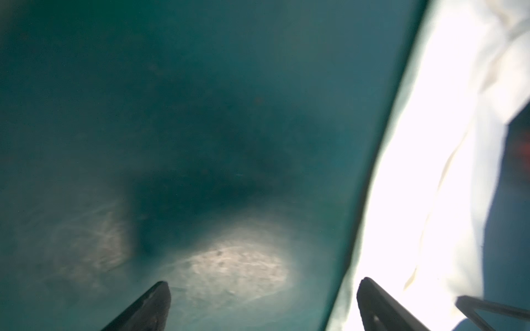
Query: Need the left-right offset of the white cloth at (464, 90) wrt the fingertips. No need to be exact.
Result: 9 inches to the right, approximately.
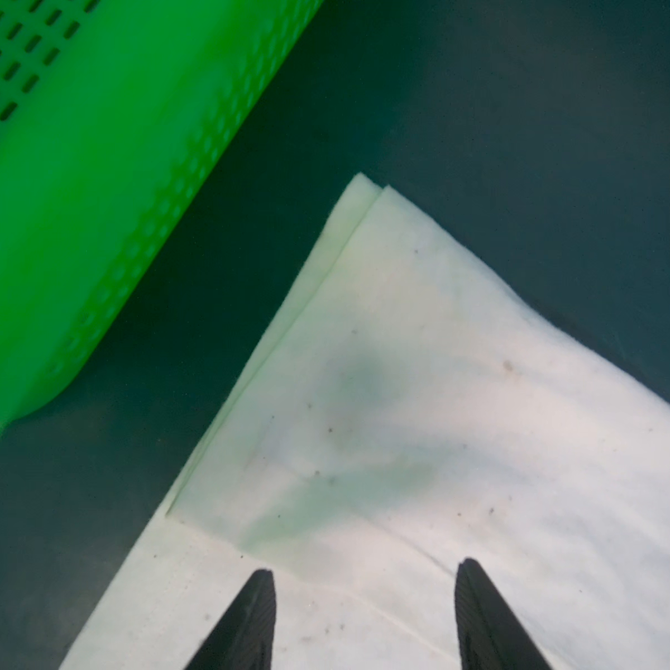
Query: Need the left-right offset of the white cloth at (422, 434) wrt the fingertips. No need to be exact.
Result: 1 inch to the right, approximately.
